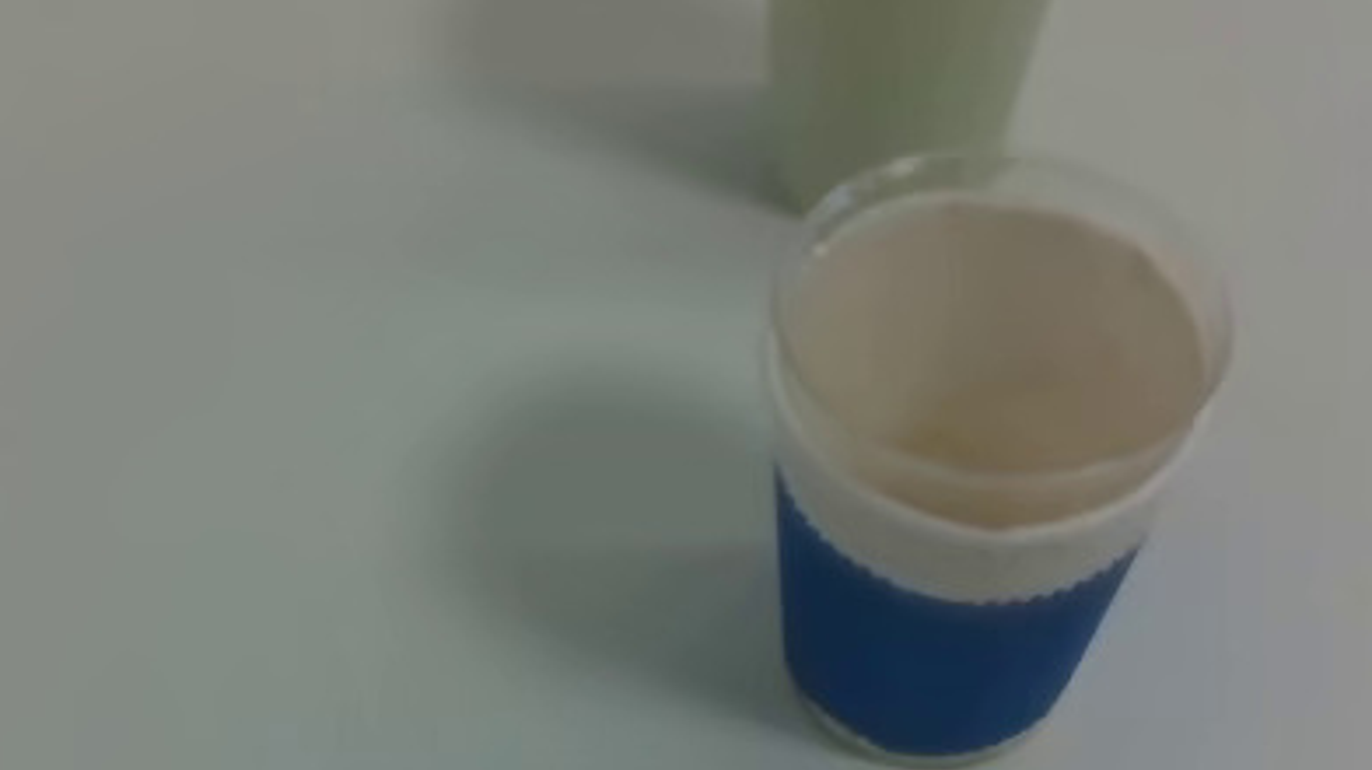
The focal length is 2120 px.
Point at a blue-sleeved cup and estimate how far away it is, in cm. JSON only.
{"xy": [999, 330], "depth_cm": 37.9}
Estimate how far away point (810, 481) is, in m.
0.351
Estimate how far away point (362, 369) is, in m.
0.476
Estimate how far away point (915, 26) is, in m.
0.435
